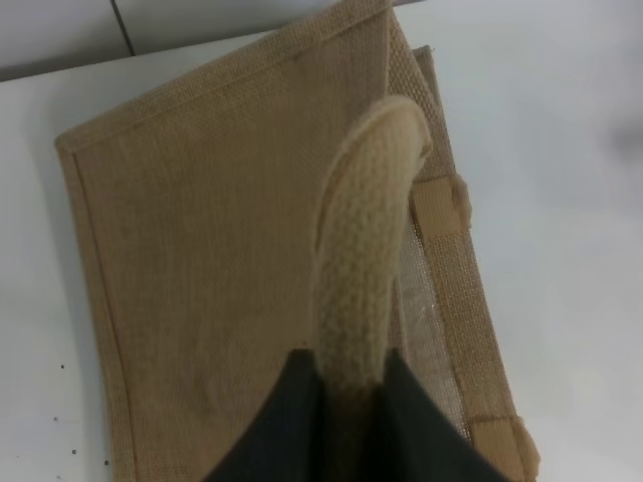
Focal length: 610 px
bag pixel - (202,250)
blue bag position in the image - not visible
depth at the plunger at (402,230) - not in this picture
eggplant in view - false
